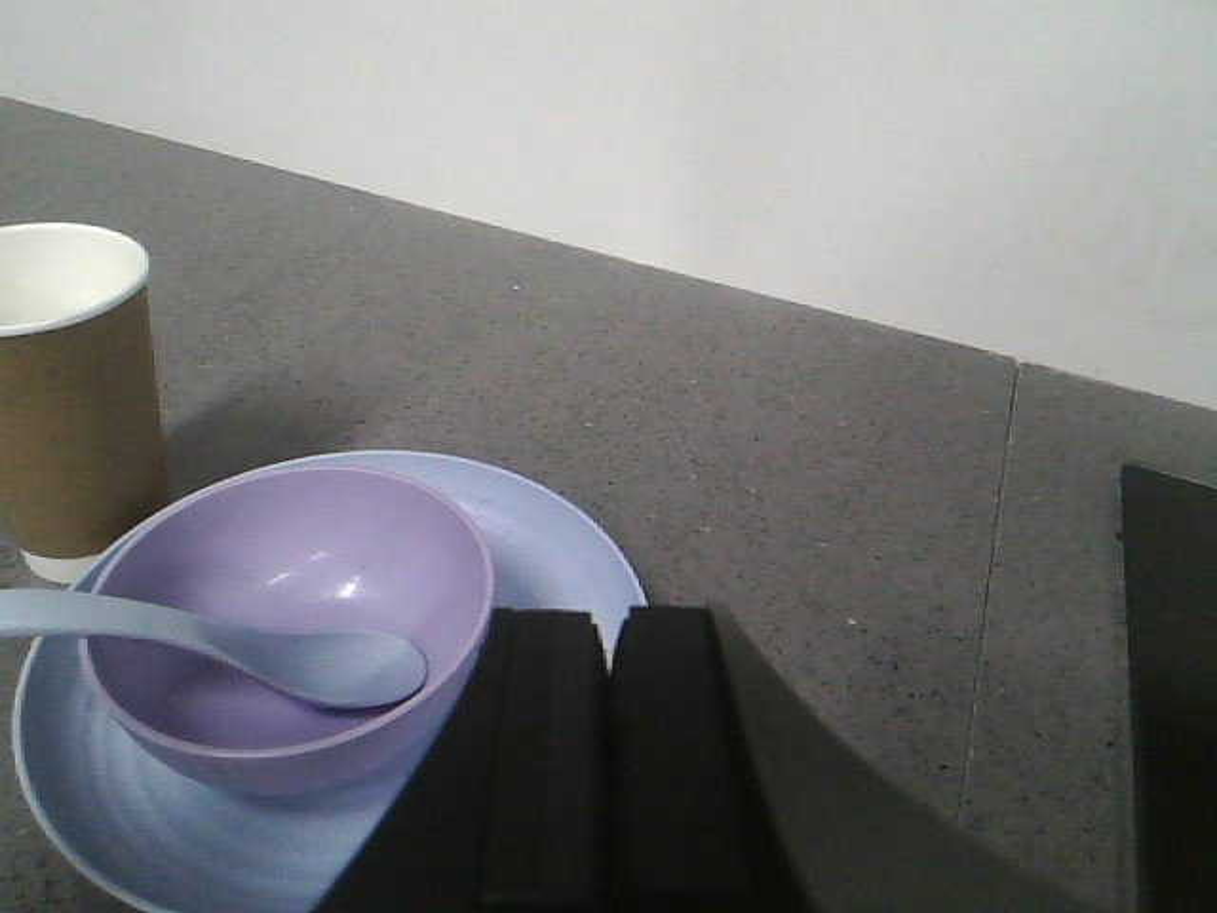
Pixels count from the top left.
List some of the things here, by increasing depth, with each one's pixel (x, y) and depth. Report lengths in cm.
light blue plate: [156, 839]; 29.9 cm
light blue spoon: [328, 668]; 35.0 cm
brown paper cup: [82, 440]; 36.1 cm
purple bowl: [299, 546]; 37.9 cm

